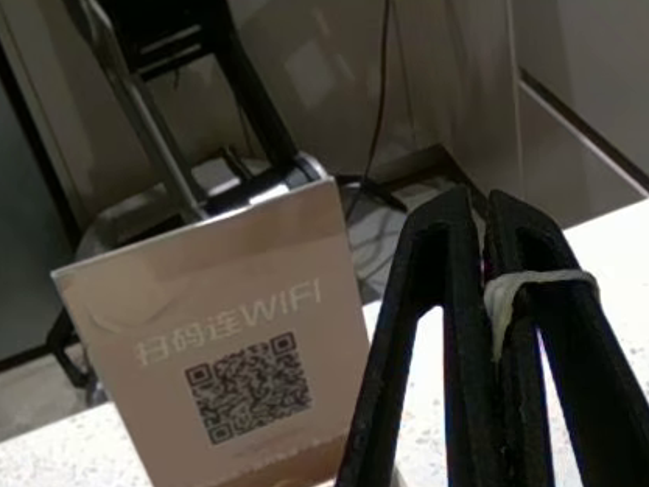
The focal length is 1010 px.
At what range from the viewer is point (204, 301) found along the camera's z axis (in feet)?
1.230

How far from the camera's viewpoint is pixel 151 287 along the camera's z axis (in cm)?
36.4

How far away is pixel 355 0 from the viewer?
1741 millimetres

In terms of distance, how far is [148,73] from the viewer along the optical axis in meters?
1.344

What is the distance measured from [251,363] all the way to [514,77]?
1190 mm

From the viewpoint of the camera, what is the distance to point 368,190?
1.636 meters

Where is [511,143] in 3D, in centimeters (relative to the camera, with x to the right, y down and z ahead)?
(30.2, -15.7, 161.1)

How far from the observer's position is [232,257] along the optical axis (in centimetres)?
36.9

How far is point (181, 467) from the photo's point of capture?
0.416m

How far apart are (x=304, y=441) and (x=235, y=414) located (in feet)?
0.124

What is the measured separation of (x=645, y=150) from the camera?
3.962 feet

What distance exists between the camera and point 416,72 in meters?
1.864

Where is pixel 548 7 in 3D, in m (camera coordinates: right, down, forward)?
(0.298, -0.310, 1.328)

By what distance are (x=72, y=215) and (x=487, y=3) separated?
2.516 ft

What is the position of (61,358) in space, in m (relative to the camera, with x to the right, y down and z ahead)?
(-0.444, 0.199, 1.766)
